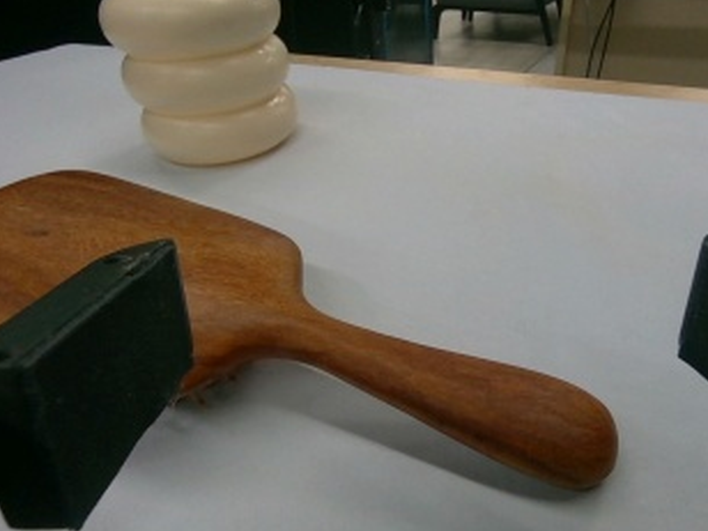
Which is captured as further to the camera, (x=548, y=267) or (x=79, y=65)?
(x=79, y=65)

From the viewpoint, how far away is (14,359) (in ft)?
0.189

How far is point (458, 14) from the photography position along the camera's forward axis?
4.002m

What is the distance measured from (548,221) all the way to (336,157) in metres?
0.144

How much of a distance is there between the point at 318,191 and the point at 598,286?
0.523 ft

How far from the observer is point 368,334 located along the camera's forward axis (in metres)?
0.152

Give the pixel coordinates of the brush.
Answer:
(260, 311)

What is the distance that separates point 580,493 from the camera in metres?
0.130

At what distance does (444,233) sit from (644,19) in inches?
54.54

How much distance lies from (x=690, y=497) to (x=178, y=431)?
0.495ft

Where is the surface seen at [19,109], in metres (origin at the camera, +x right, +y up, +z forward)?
(-0.297, 0.140, 0.472)

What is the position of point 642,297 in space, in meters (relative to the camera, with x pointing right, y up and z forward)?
(0.112, -0.013, 0.184)

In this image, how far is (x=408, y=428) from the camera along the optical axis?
0.505 feet

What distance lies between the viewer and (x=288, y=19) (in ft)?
4.978

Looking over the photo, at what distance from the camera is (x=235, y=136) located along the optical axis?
0.317 m

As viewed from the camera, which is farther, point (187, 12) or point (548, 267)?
point (187, 12)

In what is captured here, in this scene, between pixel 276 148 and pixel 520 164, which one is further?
pixel 276 148

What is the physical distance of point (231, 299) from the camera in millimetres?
160
